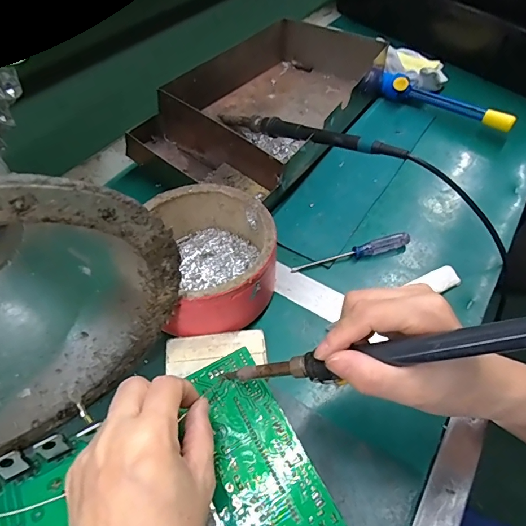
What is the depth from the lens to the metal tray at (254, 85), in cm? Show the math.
Opposite edges: (324, 27), (172, 187)
Physical span parallel to the image plane ~ 26.9 cm
Span in pixels = sqrt((324 - 172)**2 + (187 - 27)**2) = 221 px
Focal length ~ 400 px
Distance = focal length * physical span / span in pixels = 400 * 26.9 / 221 = 48.7 cm
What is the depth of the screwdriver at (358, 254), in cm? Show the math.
Opposite edges: (291, 269), (409, 239)
Physical span parallel to the image plane ~ 11.6 cm
Span in pixels = sqrt((409 - 291)**2 + (269 - 239)**2) = 122 px
Distance = focal length * physical span / span in pixels = 400 * 11.6 / 122 = 38.0 cm
